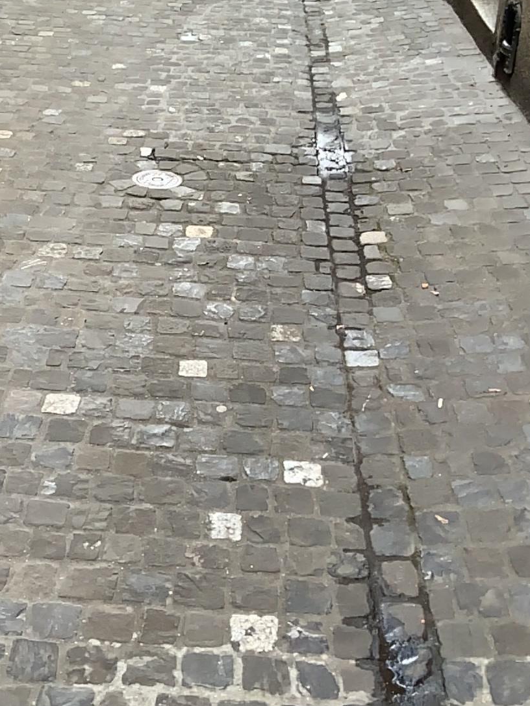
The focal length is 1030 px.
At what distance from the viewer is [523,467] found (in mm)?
2457

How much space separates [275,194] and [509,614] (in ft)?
6.71

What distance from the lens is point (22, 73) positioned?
4744 mm

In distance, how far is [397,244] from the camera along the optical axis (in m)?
3.44

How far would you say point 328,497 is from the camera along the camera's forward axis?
2385mm

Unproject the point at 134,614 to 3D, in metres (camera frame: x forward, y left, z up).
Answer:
(2.05, 0.26, -0.51)

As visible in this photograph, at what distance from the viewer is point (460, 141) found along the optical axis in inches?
165

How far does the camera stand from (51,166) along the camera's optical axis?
152 inches

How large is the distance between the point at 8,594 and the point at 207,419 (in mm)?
723

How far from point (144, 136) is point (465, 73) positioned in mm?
1695

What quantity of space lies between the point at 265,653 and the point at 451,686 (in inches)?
13.5

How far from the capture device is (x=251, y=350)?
287 centimetres

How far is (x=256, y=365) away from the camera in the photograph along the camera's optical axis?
111 inches

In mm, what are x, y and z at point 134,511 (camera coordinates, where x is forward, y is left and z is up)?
(2296, 289, -350)

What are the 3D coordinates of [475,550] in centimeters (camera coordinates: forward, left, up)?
(224, -44, -42)

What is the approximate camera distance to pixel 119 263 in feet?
10.7
